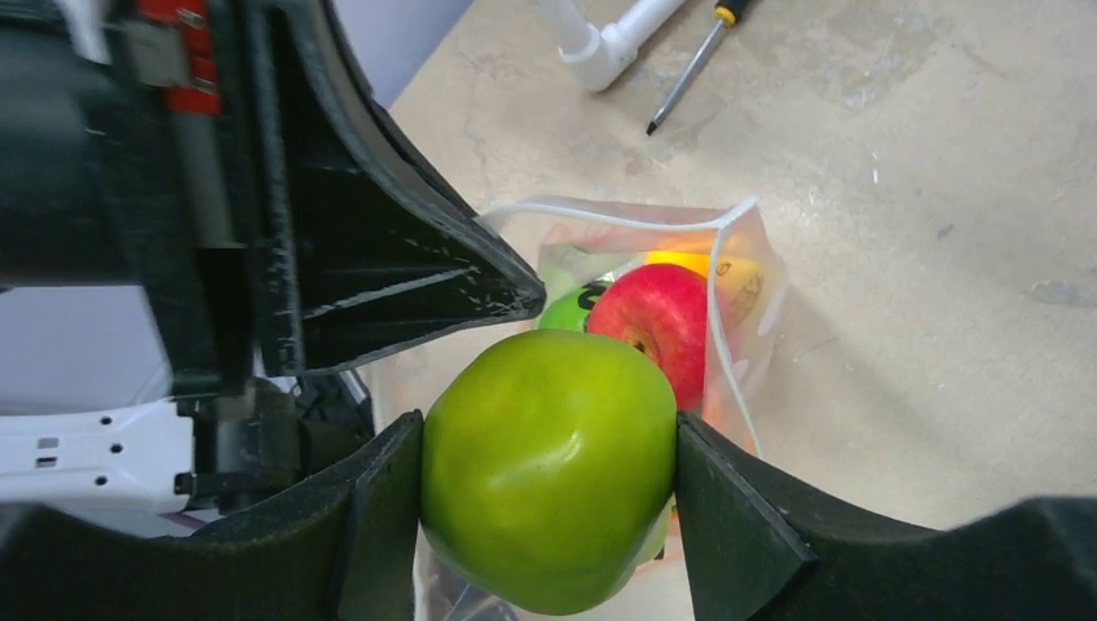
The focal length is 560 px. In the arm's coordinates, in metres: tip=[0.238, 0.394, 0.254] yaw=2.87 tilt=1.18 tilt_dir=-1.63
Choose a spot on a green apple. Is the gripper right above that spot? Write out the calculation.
Green apple: at (550, 466)
Going straight down, the gripper lands at: (551, 417)
Offset right in the picture ≈ 0.015 m
Offset up in the picture ≈ -0.014 m
Picture right, in the arm's axes = (cos(yaw), sin(yaw)) = (cos(2.87), sin(2.87)) = (-0.963, 0.268)
Picture up, in the arm's axes = (-sin(yaw), cos(yaw)) = (-0.268, -0.963)
Move = offset right × picture right + offset up × picture up = 0.015 × (-0.963, 0.268) + (-0.014) × (-0.268, -0.963) = (-0.011, 0.018) m
Goal = tip + move = (0.238, 0.394) + (-0.011, 0.018) = (0.227, 0.412) m
Distance to move = √((-0.011)² + 0.018²) = 0.021 m
Lined up (within 0.02 m)? 0.021 ≥ 0.02, so no
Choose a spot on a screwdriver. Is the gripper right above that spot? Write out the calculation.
Screwdriver: at (699, 57)
Going straight down, the gripper lands at: (551, 417)
Offset right in the picture ≈ 0.012 m
Offset up in the picture ≈ 0.297 m
Picture right, in the arm's axes = (cos(yaw), sin(yaw)) = (cos(2.87), sin(2.87)) = (-0.963, 0.268)
Picture up, in the arm's axes = (-sin(yaw), cos(yaw)) = (-0.268, -0.963)
Move = offset right × picture right + offset up × picture up = 0.012 × (-0.963, 0.268) + 0.297 × (-0.268, -0.963) = (-0.091, -0.283) m
Goal = tip + move = (0.238, 0.394) + (-0.091, -0.283) = (0.147, 0.111) m
Distance to move = √((-0.091)² + (-0.283)²) = 0.297 m
Lined up (within 0.02 m)? 0.297 ≥ 0.02, so no
